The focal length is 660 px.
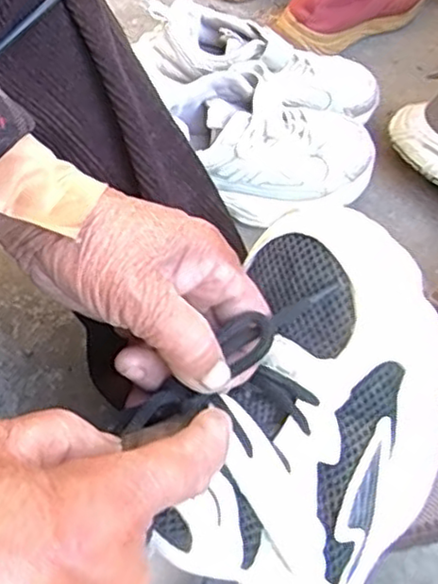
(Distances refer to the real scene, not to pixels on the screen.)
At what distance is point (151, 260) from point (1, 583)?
118mm

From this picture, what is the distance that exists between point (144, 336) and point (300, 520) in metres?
0.09

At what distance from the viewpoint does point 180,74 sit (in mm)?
572

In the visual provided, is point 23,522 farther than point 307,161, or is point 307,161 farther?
point 307,161

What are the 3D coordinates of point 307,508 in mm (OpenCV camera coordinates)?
(31, 80, 277)

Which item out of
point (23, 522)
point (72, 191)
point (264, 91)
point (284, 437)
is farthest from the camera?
point (264, 91)

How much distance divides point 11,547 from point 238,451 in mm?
112

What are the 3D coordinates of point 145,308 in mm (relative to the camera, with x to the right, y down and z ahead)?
(-28, 6, 247)

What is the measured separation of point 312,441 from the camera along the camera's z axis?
283mm

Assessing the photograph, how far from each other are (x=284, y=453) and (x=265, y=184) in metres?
0.30

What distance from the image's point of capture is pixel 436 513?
1.383 ft

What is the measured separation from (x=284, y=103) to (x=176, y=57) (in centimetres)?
10.7

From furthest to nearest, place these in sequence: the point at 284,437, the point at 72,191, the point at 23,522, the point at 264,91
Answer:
the point at 264,91
the point at 284,437
the point at 72,191
the point at 23,522

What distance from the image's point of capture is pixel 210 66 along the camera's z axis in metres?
0.56

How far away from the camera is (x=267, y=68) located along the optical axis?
1.784ft

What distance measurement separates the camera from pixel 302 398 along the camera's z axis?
292mm

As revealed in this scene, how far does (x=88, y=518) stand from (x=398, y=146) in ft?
1.64

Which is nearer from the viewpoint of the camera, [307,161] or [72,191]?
[72,191]

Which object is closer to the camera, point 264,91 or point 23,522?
point 23,522

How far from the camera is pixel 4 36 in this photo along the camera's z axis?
0.994 ft

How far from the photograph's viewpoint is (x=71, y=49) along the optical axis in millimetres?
321

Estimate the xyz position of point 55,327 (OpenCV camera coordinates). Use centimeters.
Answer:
(-12.1, 2.6, 48.2)

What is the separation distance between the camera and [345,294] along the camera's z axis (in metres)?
0.30
